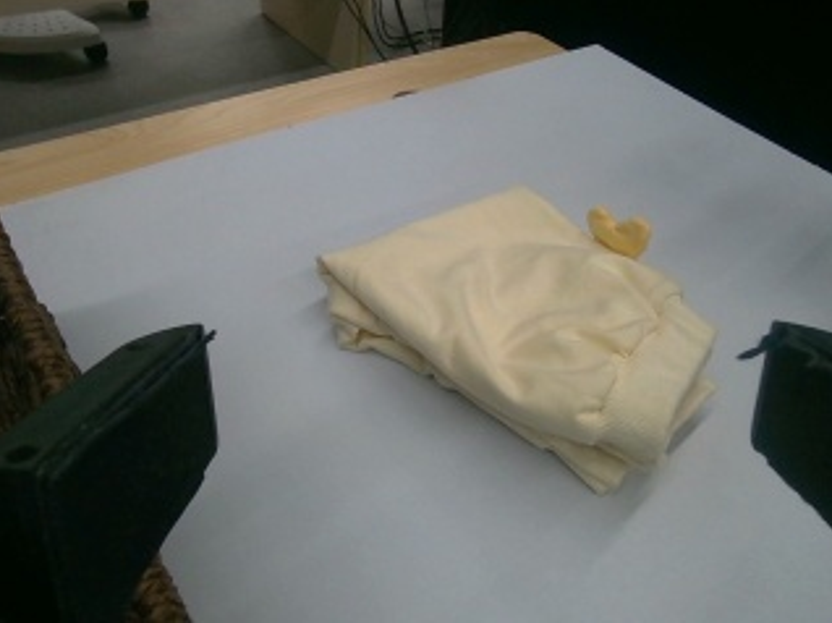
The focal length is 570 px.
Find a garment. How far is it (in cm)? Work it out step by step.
Pixel: (524, 320)
Edges: (385, 236), (694, 412)
Apparent size = √((694 − 385)² + (412 − 236)²) = 356 px
Actual size ≈ 19.1 cm
Depth = focal length × actual size / apparent size = 570 × 19.1 / 356 = 30.6 cm
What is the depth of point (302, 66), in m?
1.813
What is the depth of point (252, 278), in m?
0.343
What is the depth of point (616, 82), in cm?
59.6
